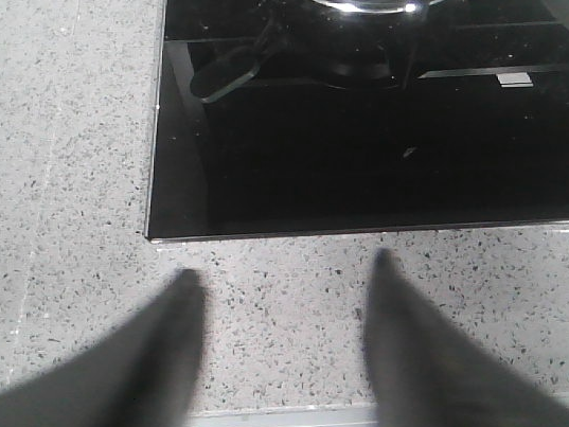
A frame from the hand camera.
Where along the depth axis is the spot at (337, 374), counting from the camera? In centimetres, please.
25.2 cm
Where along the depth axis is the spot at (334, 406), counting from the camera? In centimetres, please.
24.6 cm
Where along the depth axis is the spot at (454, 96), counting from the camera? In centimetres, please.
31.1 cm
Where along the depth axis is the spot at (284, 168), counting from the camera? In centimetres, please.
29.5 cm
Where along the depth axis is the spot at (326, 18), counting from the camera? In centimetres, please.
34.0 cm
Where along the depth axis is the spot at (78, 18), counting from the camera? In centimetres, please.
35.2 cm
